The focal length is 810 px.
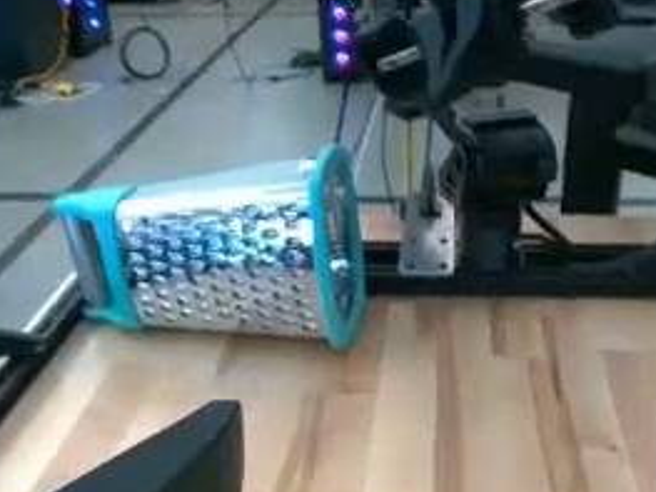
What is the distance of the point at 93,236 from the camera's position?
2.196ft

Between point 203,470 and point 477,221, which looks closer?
point 203,470

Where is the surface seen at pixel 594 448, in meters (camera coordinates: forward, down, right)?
(0.536, 0.139, 0.184)

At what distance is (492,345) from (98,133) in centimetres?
345.9

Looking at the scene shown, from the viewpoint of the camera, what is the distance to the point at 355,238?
683 millimetres

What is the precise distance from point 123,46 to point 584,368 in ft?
15.802

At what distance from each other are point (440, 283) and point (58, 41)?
14.642ft

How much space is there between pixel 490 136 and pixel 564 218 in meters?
0.224

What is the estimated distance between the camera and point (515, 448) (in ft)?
1.778

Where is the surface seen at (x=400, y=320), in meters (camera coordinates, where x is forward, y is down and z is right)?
(0.698, 0.065, 0.064)

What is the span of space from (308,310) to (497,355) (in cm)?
15.7

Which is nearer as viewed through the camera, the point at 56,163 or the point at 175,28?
the point at 56,163

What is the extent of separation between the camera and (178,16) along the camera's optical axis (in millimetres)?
5733

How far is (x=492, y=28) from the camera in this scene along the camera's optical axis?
1.746 feet

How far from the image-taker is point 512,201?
702mm

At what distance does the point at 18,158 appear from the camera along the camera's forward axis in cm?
361.5

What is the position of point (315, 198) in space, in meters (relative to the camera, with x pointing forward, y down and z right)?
(0.591, -0.034, -0.008)

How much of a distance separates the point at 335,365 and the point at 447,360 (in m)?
0.090

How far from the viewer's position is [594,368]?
617 millimetres

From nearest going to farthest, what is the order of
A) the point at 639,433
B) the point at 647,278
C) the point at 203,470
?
the point at 203,470, the point at 639,433, the point at 647,278

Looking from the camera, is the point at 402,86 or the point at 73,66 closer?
the point at 402,86

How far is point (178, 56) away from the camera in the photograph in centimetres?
504.8

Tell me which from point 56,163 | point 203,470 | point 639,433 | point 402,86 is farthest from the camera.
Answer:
point 56,163
